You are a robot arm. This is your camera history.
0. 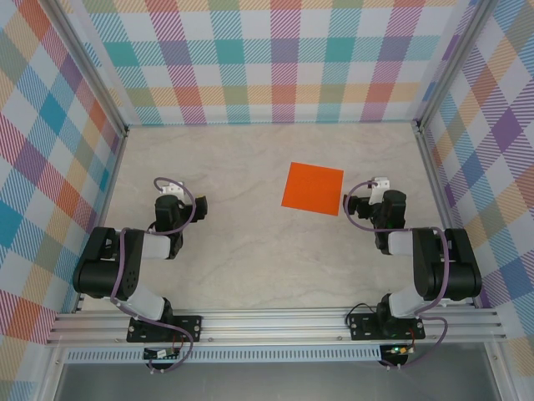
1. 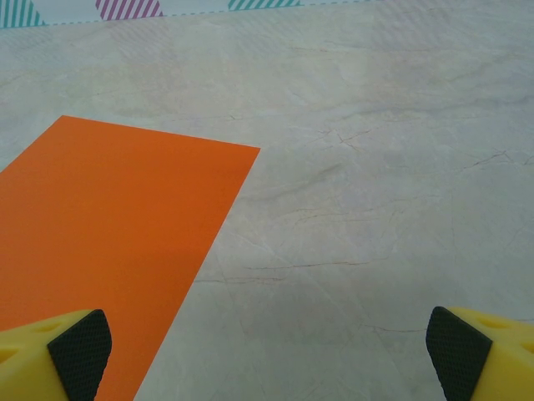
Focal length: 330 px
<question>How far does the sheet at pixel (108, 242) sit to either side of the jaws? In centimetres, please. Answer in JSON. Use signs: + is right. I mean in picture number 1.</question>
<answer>{"right_cm": -9.5}</answer>
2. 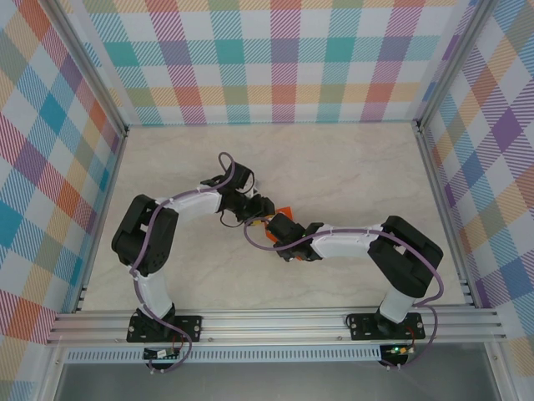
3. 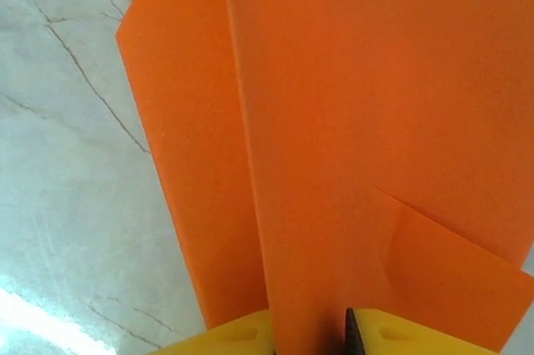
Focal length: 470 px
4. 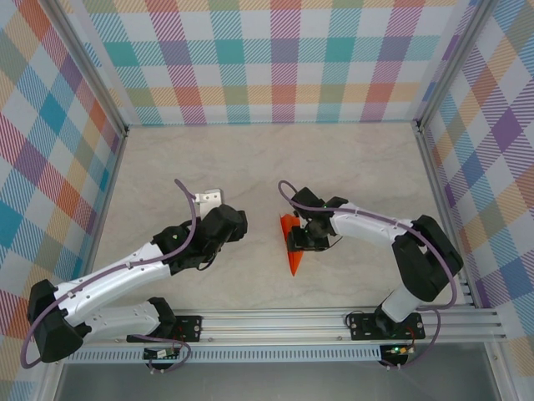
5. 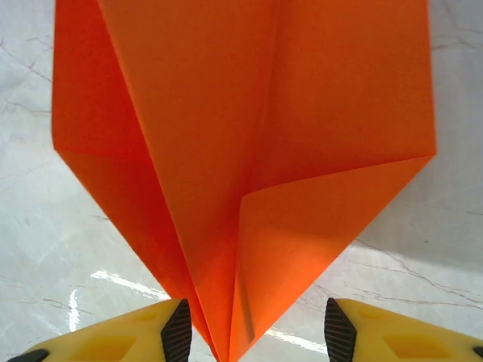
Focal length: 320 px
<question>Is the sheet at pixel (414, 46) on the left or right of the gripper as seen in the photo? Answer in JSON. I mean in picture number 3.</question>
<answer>{"value": "right"}</answer>
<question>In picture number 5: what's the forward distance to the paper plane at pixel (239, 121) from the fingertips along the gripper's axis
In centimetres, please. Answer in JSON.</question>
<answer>{"value_cm": 2.4}</answer>
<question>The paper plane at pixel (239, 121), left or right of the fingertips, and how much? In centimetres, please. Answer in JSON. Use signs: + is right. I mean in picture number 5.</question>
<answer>{"right_cm": -0.5}</answer>
